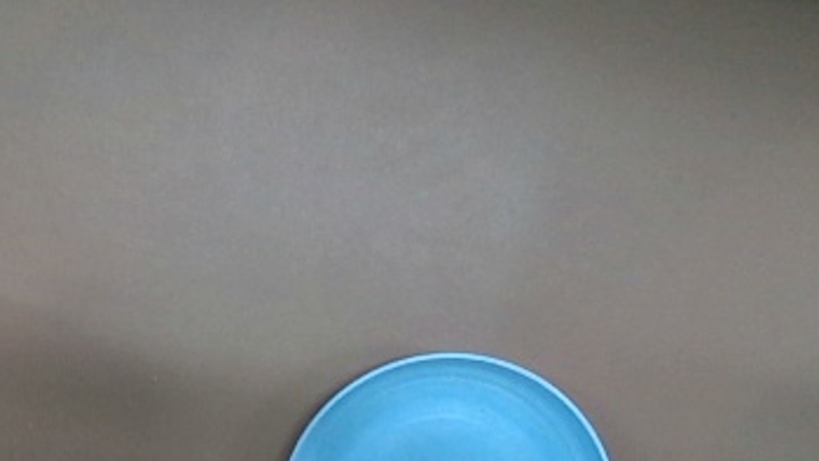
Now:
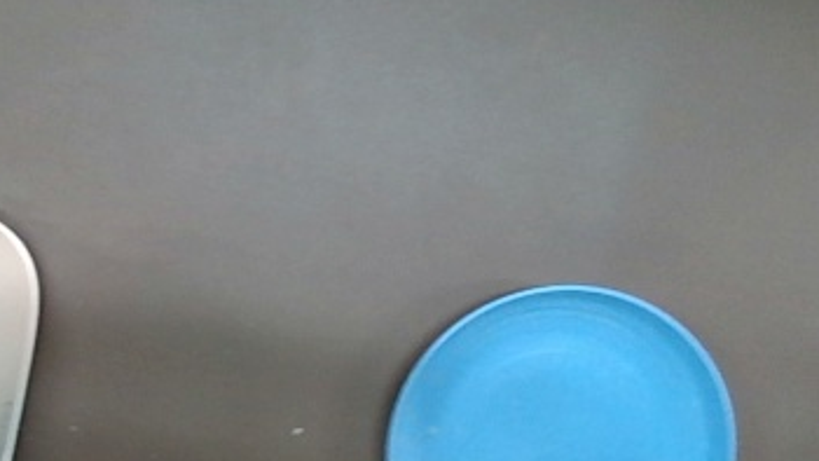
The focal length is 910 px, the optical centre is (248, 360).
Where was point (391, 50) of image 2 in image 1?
[297, 121]
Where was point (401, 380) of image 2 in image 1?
[297, 438]
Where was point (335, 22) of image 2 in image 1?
[244, 92]
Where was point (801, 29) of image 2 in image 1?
[686, 120]
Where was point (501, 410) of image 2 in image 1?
out of view
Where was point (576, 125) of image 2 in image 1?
[472, 200]
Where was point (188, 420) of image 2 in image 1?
out of view
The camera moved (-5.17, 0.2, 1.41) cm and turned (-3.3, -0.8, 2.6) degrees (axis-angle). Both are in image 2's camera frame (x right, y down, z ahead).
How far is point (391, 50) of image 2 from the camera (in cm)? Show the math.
Match in image 1: (297, 121)
Lens distortion: small
Without the rotation = (297, 121) rotated by (3.3, 0.8, -2.6) degrees = (298, 62)
Parallax in x = 298 − 391 = -93 px
Pixels from centre = 298 − 248 = 50 px
Depth = (focal length × move right − pixels from centre × move ahead) ÷ parallax = (910 × (-5.17) − 50 × 1.41) ÷ (-93) = (-4704.7 − 70.5) ÷ (-93) = -4775.2 ÷ (-93) = 51.3 cm
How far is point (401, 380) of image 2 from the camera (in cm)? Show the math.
Match in image 1: (297, 438)
Lens distortion: small
Without the rotation = (297, 438) rotated by (3.3, 0.8, -2.6) degrees = (312, 383)
Parallax in x = 312 − 401 = -89 px
Pixels from centre = 312 − 248 = 64 px
Depth = (focal length × move right − pixels from centre × move ahead) ÷ parallax = (910 × (-5.17) − 64 × 1.41) ÷ (-89) = (-4704.7 − 90.24) ÷ (-89) = -4794.94 ÷ (-89) = 53.9 cm
